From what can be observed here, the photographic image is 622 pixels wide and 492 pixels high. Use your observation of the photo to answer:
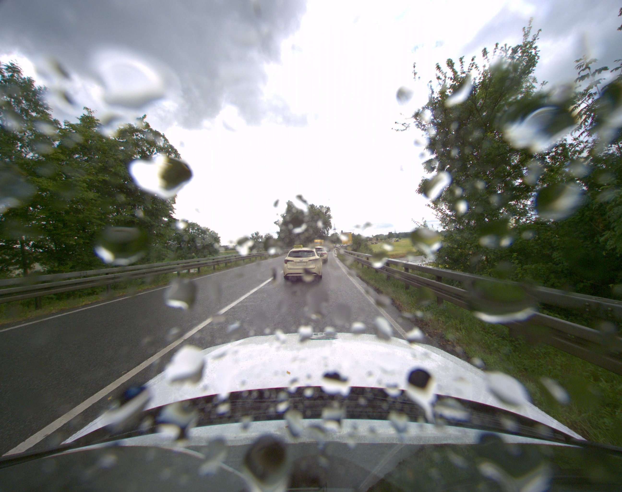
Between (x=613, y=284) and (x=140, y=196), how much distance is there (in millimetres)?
16451

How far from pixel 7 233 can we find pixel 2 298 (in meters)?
5.15

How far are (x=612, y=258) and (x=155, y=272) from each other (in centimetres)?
1358

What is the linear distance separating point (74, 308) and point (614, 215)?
1110 cm

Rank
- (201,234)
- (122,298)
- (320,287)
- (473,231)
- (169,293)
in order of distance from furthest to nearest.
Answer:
(201,234) > (320,287) > (169,293) > (122,298) > (473,231)

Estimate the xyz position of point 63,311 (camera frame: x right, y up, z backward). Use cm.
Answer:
(-624, -164, -578)

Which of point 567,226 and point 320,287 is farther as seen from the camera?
point 320,287

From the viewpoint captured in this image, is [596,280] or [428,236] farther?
[428,236]

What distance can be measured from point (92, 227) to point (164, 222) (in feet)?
12.4

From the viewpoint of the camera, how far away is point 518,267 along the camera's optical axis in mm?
5061

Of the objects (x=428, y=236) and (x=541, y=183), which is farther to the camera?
(x=428, y=236)

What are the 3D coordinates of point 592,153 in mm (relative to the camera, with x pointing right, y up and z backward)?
(4853, 1575, -4074)

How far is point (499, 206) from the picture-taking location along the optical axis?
8303 millimetres

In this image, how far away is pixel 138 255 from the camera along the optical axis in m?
13.3

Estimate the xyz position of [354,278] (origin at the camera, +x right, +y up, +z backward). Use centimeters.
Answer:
(178, -152, -1060)

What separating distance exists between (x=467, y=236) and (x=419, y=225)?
1.46m

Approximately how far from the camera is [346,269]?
1466 centimetres

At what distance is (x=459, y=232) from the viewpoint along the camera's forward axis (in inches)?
307

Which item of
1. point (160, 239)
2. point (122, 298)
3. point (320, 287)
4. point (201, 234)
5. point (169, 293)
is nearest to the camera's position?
point (122, 298)

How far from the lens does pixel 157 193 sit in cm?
1306

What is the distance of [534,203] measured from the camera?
709 centimetres

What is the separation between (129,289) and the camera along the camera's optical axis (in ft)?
30.3

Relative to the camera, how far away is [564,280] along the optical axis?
16.4 ft
